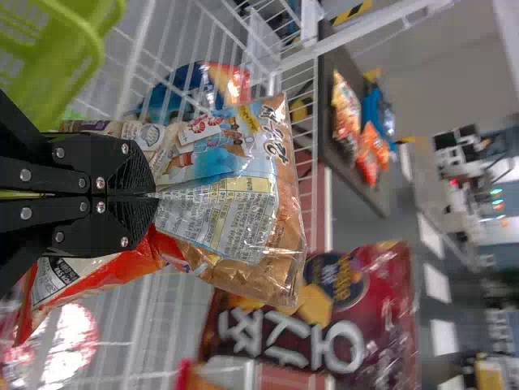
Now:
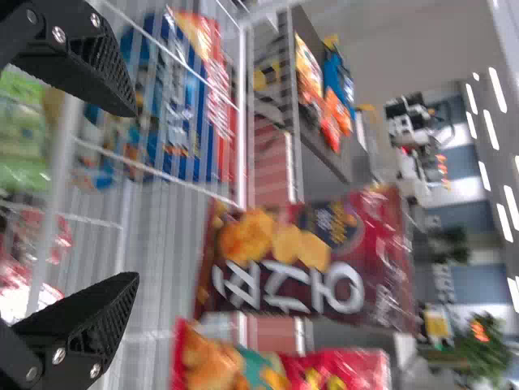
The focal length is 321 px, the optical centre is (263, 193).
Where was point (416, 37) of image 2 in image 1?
[462, 72]
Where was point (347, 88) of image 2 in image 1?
[387, 121]
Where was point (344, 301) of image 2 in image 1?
[343, 360]
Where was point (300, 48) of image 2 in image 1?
[338, 84]
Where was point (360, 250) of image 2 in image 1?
[363, 309]
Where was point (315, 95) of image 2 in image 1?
[352, 130]
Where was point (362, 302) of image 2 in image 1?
[362, 363]
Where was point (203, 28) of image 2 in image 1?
[234, 78]
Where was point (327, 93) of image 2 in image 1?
[365, 127]
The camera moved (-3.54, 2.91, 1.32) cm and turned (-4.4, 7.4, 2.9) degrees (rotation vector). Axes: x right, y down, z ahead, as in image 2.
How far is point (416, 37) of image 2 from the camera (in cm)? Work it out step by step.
Same point in image 1: (462, 72)
Lens distortion: small
With the camera's turn undone = (462, 72) rotated by (4.4, -7.4, -2.9) degrees = (407, 44)
Disparity in x = 407 - 416 = -9 px, too small to triangulate
Depth by eye ≈ 180.2 cm
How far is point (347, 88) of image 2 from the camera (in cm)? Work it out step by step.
Same point in image 1: (387, 121)
Lens distortion: small
With the camera's turn undone = (387, 121) rotated by (4.4, -7.4, -2.9) degrees = (339, 93)
Disparity in x = 339 - 347 = -8 px, too small to triangulate
Depth by eye ≈ 178.2 cm
